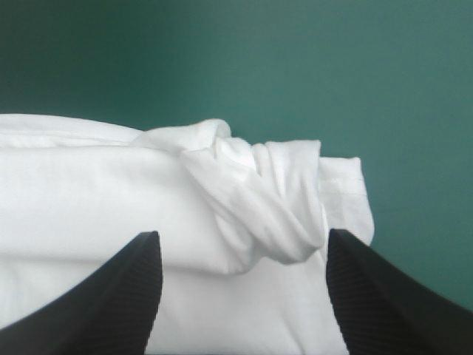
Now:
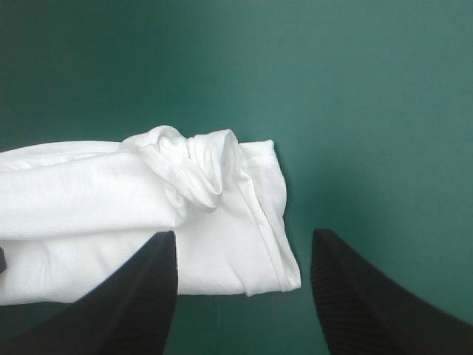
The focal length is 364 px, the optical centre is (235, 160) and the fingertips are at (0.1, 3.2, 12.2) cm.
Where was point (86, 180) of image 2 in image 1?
[84, 180]
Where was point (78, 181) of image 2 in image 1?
[71, 180]
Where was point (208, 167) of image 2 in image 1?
[294, 196]
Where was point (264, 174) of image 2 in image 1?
[347, 206]
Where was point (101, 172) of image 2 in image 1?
[109, 172]
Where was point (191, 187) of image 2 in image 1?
[270, 226]
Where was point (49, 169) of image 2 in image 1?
[24, 154]
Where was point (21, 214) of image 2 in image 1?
out of view
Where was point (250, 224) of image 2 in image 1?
[317, 269]
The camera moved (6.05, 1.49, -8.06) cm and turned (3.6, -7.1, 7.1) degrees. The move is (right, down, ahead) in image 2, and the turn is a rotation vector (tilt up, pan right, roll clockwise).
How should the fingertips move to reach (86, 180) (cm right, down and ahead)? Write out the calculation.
Same point in image 1: (84, 180)
Lens distortion: small
With the camera's turn undone = (84, 180) rotated by (-3.6, 7.1, -7.1) degrees = (138, 217)
Disparity in x = 138 - 86 = 52 px
Pixels from centre = 138 - 235 = -97 px
Depth = (focal length * move right - pixels from centre * move ahead) / disparity = (364 * 6.05 - (-97) * (-8.06)) / 52 = (2202.2 - 781.82) / 52 = 1420.38 / 52 = 27.3 cm
Right of the camera = (x - centre x) * depth / focal length = (86 - 235) * 27.3 / 364 = -11.2 cm
Down from the camera = (y - centre y) * depth / focal length = (180 - 160) * 27.3 / 364 = 1.5 cm
From the fingertips = (right, down, depth) - fingertips = (-11.2, 1.5, 27.3) - (0.1, 3.2, 12.2) = (-11.3, -1.7, 15.1) cm
Would the fingertips close on that exact spot? no
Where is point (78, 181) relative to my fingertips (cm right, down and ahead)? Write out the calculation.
Same point in image 1: (71, 180)
Lens distortion: small
With the camera's turn undone = (71, 180) rotated by (-3.6, 7.1, -7.1) degrees = (127, 218)
Disparity in x = 127 - 78 = 49 px
Pixels from centre = 127 - 235 = -108 px
Depth = (focal length * move right - pixels from centre * move ahead) / disparity = (364 * 6.05 - (-108) * (-8.06)) / 49 = (2202.2 - 870.48) / 49 = 1331.72 / 49 = 27.2 cm
Right of the camera = (x - centre x) * depth / focal length = (78 - 235) * 27.2 / 364 = -11.7 cm
Down from the camera = (y - centre y) * depth / focal length = (181 - 160) * 27.2 / 364 = 1.6 cm
From the fingertips = (right, down, depth) - fingertips = (-11.7, 1.6, 27.2) - (0.1, 3.2, 12.2) = (-11.8, -1.6, 15.0) cm
Would the fingertips close on that exact spot? no
